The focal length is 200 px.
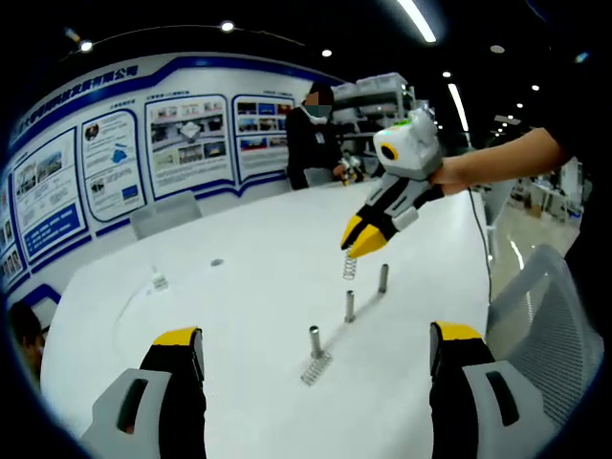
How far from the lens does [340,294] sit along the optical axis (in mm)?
367

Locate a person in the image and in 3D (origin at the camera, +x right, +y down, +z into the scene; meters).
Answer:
(316, 134), at (0.032, -0.768, 1.425)

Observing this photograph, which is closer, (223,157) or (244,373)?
(244,373)

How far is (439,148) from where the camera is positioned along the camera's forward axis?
0.20 meters

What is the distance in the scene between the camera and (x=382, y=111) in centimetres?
302.7

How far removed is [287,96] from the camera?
2321mm

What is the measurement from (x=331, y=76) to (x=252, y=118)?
1.82 m

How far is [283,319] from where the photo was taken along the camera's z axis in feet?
1.03

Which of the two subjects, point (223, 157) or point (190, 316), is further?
point (223, 157)

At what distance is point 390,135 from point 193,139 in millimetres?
2182

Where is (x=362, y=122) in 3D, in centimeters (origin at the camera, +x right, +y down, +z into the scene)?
(62.5, -136.8, 216.6)

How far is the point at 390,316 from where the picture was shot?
0.975 feet

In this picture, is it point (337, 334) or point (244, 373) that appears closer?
point (244, 373)

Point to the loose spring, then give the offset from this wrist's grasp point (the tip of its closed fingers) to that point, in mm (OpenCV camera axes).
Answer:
(316, 367), offset (2, 117, 109)

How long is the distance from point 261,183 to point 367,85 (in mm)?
1853

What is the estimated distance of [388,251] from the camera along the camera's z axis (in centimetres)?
49.7

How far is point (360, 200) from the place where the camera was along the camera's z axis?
3.333 feet

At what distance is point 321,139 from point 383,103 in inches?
63.75

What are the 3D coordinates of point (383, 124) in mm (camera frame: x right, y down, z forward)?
(838, -1275, 2009)
